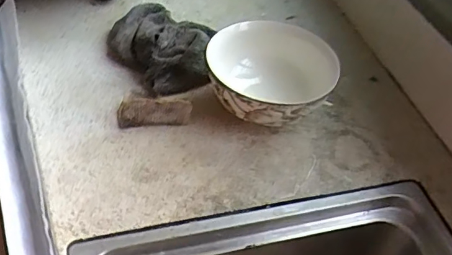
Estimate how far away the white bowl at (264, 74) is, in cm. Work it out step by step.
Opposite edges: (207, 72), (340, 72)
True size ≈ 18.0 cm
Size in pixels = 340 − 207 = 133 px
Focal length ≈ 480 px
Distance from the camera = focal length × true size ÷ size in pixels = 480 × 18.0 ÷ 133 = 65.0 cm
